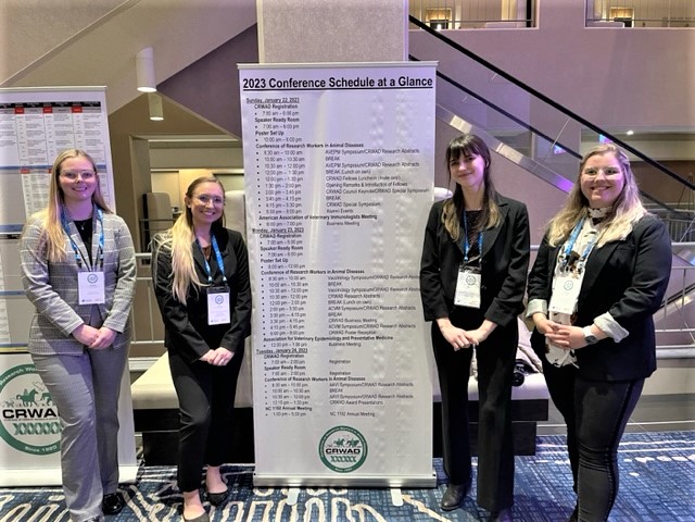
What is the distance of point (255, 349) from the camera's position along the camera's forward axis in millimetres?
2398

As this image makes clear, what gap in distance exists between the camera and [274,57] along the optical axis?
233 centimetres

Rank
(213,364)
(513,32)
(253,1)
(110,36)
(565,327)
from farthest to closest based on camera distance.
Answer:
(513,32) > (253,1) > (110,36) > (213,364) > (565,327)

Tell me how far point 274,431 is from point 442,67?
199 inches

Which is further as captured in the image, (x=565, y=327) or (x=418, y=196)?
(x=418, y=196)

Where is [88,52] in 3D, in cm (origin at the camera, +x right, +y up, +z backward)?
(-238, 191, -441)

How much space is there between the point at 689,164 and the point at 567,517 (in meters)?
9.13

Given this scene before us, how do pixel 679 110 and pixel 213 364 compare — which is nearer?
pixel 213 364

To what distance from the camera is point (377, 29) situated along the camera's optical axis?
2.33m

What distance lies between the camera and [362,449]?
2463 mm

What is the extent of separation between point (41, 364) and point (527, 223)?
2159 millimetres

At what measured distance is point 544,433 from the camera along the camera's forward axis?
10.2ft

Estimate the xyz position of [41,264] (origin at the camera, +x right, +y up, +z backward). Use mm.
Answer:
(-1285, -16, -2018)

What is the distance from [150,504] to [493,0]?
7.73 metres

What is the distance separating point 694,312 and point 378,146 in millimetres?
4892

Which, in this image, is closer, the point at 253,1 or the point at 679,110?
the point at 253,1

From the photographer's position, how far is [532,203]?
6.26 metres

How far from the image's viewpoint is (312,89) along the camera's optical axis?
2.25 m

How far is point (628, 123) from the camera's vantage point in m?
7.18

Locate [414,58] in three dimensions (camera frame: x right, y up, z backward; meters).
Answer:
(0.77, 2.34, -5.55)

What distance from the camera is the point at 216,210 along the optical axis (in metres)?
2.14

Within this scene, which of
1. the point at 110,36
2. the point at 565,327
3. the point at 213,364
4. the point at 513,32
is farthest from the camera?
the point at 513,32

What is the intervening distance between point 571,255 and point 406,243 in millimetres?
746
